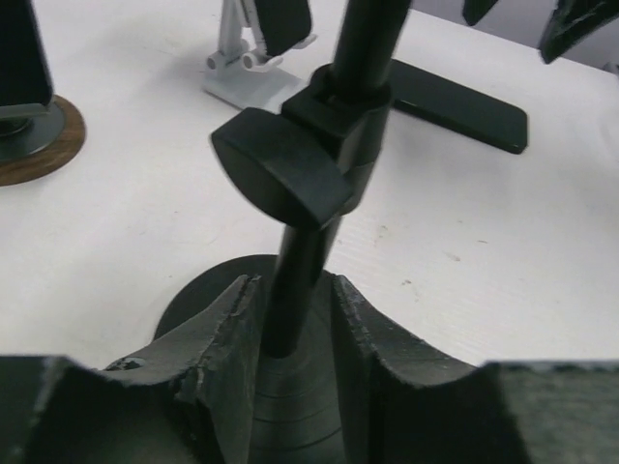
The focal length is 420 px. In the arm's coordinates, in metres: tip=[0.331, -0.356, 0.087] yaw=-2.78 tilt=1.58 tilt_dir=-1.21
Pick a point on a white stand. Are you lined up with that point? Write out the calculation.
White stand: pixel (247, 81)
Spot straight below the gripper: (294, 287)
Error right in the image ≈ -0.032 m
Error up in the image ≈ 0.237 m
Image right, in the arm's axes = (cos(yaw), sin(yaw)) = (cos(-2.78), sin(-2.78)) = (-0.935, -0.354)
Image up, in the arm's axes = (-sin(yaw), cos(yaw)) = (0.354, -0.935)
Move = error right · image right + error up · image up = -0.032 · (-0.935, -0.354) + 0.237 · (0.354, -0.935) = (0.114, -0.210) m
New position = tip + move = (0.331, -0.356) + (0.114, -0.210) = (0.445, -0.566) m
Length of the move = √(0.114² + (-0.210)²) = 0.239 m
Lined up (within 0.02 m)? 0.239 ≥ 0.02, so no
